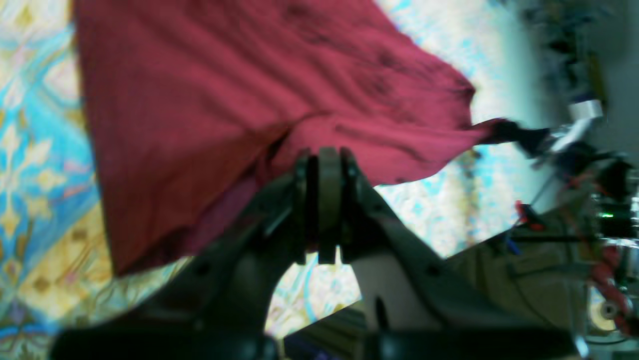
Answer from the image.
Judge whether pixel (351,171) lies more than 5 cm away from the camera. Reply YES or NO.

YES

Checking: how far is pixel (145,265) from my camera right now in cm? No need to be exact. Digits only.

19

Let me know the depth of pixel (56,63). Measure in cm. No need to be exact. Digits only.

18

What depth would a depth sensor at the camera report for pixel (140,146) in cm? No need to be exact. Digits only.

20

